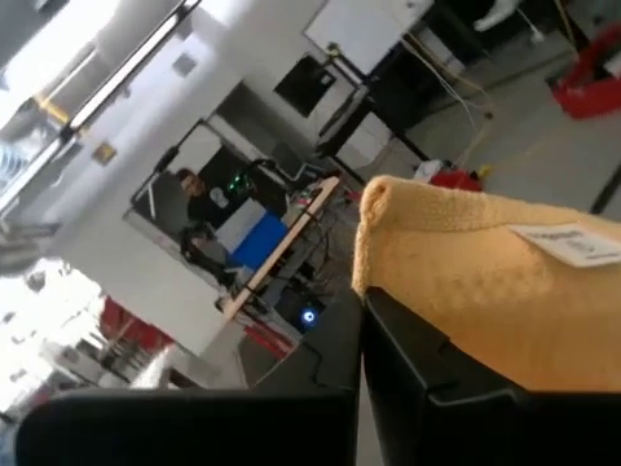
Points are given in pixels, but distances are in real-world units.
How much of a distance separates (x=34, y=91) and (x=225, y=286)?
6.786 feet

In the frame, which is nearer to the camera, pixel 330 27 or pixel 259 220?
pixel 259 220

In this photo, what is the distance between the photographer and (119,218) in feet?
14.15

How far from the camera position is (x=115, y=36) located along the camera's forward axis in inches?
148.29

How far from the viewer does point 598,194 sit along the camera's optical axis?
200.6 cm

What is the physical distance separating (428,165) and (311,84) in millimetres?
1223

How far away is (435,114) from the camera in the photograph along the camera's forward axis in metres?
5.08

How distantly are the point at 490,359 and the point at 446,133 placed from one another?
453.4 cm

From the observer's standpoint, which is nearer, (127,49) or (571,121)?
(571,121)

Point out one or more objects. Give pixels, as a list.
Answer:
- small white label (577,242)

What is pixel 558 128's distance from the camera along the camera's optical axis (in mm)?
2702

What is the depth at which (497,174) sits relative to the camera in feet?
9.68

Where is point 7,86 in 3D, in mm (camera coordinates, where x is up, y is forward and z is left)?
(988, 2851, 2038)

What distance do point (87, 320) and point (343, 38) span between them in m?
3.91

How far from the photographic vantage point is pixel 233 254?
3360mm

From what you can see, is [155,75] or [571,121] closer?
[571,121]

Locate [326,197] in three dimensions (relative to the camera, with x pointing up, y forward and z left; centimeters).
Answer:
(27.3, 322.3, -12.8)

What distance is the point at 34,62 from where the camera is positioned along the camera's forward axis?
290.9 cm
